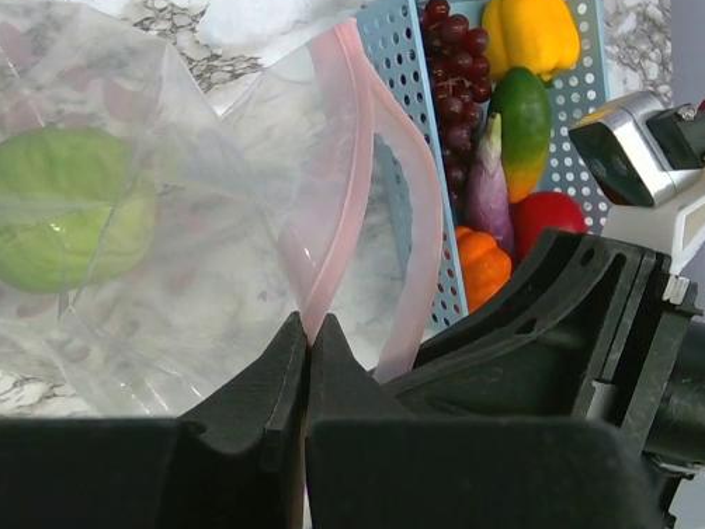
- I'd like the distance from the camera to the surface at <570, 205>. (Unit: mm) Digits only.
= 507
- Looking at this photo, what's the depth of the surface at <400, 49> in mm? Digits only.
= 391
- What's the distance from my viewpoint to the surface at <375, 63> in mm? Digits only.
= 424
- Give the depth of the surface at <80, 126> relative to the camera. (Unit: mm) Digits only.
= 337
